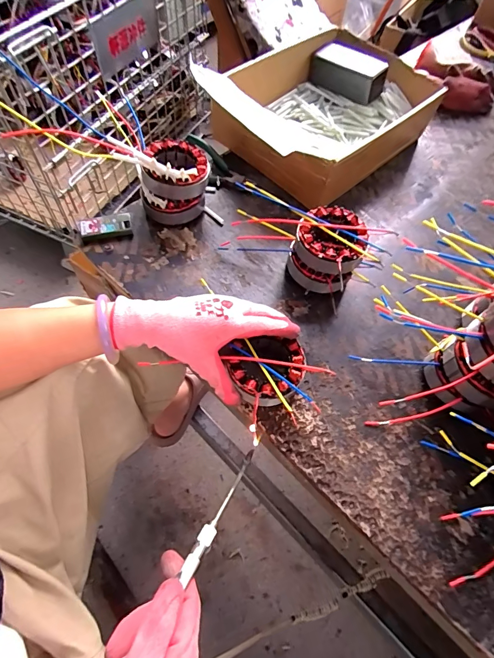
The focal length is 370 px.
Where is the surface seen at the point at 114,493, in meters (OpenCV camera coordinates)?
(-0.307, 0.382, 0.861)

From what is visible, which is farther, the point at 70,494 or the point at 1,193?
the point at 1,193

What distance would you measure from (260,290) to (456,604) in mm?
378

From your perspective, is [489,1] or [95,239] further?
[489,1]

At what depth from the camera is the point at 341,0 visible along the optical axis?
1.432 metres

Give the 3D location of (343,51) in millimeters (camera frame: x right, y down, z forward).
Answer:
(172, -495, 661)

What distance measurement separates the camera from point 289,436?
0.398 m

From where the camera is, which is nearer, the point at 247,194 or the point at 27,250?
the point at 247,194

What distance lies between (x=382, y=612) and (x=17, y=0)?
1.982 meters

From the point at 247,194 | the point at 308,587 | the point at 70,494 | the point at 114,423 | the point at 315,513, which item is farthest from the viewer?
the point at 315,513

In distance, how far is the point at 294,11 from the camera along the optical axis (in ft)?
3.602

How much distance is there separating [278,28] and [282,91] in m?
0.580

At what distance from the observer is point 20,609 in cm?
35.2

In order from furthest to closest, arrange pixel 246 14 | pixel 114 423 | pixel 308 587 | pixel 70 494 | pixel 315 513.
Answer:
pixel 246 14
pixel 315 513
pixel 308 587
pixel 114 423
pixel 70 494

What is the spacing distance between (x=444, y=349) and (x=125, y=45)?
1026mm

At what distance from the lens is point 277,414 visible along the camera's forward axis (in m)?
0.408

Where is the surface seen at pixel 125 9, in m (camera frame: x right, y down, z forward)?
(-0.286, -0.751, 0.871)

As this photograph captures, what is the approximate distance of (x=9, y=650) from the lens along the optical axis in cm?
33.6

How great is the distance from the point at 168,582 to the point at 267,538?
0.616 m

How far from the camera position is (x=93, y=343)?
1.164 feet

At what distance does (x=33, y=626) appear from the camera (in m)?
0.354

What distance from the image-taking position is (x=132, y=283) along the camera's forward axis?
1.560 feet

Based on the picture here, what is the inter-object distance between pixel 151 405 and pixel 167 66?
3.507ft
